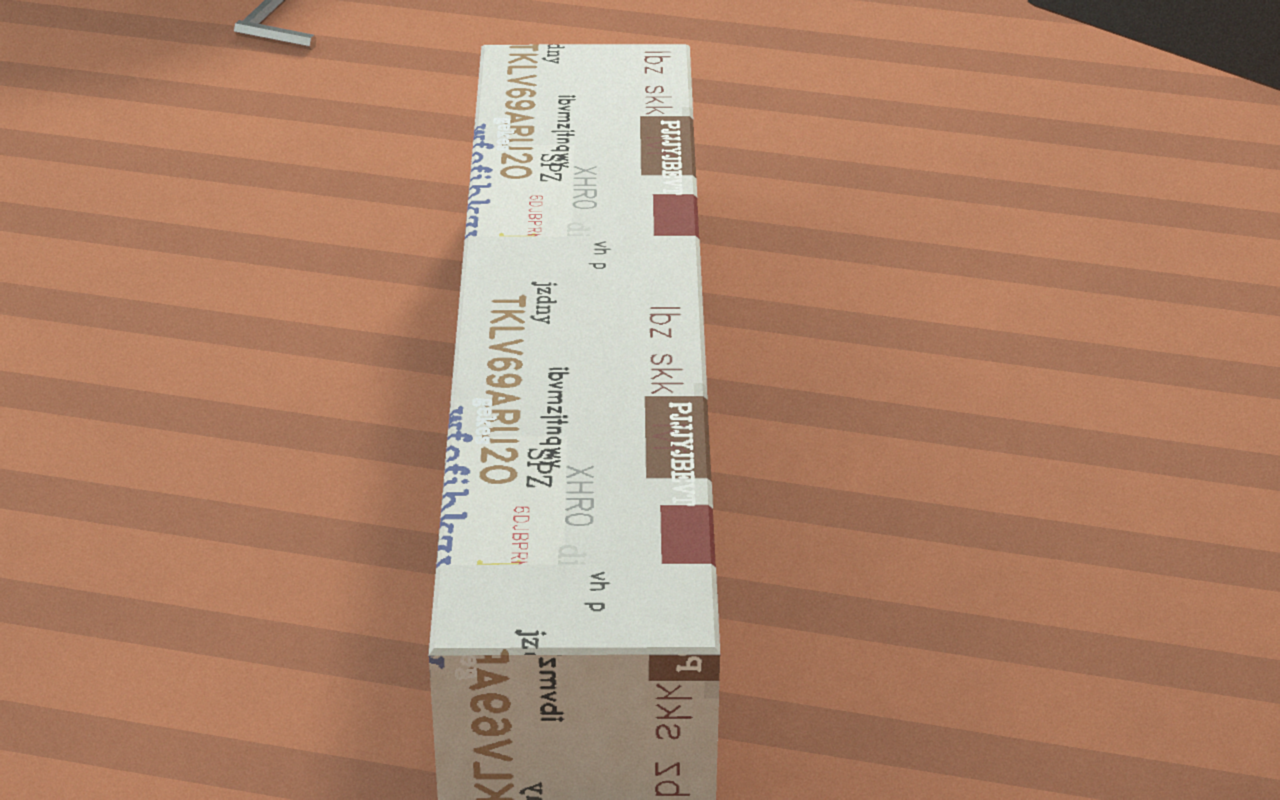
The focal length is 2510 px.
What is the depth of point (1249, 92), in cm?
60.0
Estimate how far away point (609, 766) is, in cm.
40.1
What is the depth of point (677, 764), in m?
0.40
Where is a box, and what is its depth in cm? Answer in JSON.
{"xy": [578, 443], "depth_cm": 42.8}
